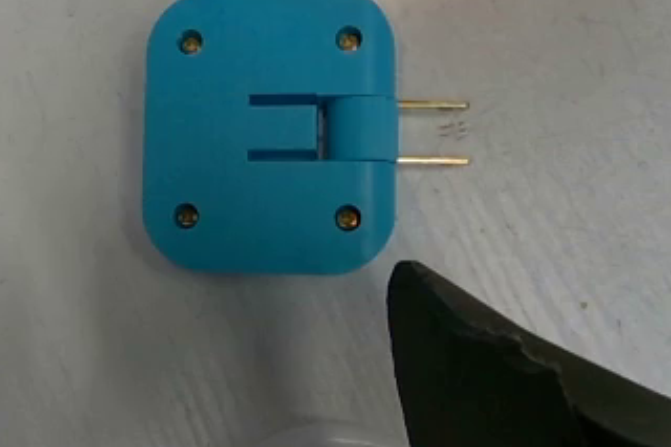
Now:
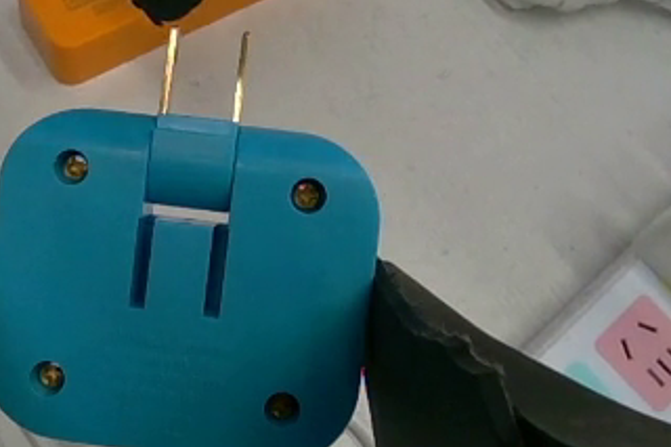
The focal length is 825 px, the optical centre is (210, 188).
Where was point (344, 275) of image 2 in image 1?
moved
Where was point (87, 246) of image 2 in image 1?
moved
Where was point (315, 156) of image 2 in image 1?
moved
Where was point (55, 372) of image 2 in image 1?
moved
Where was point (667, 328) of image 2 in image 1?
out of view
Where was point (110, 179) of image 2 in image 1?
moved
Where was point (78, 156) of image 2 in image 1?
moved
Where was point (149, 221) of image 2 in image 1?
moved
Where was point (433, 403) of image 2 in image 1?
on the gripper
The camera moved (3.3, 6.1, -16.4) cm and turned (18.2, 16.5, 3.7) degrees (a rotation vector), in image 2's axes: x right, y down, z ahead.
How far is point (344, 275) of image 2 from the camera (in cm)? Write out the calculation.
Same point in image 1: it moved, so can't triangulate
Depth by eye: about 13.5 cm
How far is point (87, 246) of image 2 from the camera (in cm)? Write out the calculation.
Same point in image 1: it moved, so can't triangulate
Depth by eye: about 13.6 cm
